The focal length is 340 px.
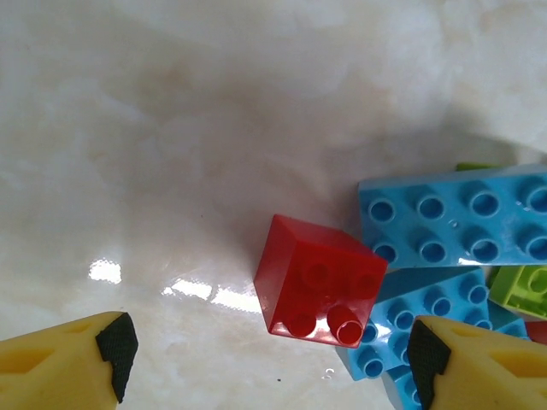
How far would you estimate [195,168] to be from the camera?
0.422ft

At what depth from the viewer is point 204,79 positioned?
12.3cm

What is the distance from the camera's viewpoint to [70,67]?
11.5 cm

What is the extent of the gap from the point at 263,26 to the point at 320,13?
0.023 metres

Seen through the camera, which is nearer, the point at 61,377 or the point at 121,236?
the point at 61,377

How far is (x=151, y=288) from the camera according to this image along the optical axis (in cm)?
13.4

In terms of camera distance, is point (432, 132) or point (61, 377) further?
point (432, 132)

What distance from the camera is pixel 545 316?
15.1 cm

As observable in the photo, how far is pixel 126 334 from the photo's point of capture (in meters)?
0.090

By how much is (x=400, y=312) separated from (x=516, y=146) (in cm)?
9.3

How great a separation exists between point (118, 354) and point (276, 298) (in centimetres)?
4.6

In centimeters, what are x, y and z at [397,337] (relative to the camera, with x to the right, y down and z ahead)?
(5.2, 5.3, 13.6)

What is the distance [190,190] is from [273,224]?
35mm

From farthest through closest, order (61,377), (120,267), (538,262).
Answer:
(120,267) → (538,262) → (61,377)

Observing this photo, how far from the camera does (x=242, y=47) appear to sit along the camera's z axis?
12.3 cm

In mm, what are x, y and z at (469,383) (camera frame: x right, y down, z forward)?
(41, 35, 67)

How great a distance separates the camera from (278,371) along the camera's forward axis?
0.494 feet
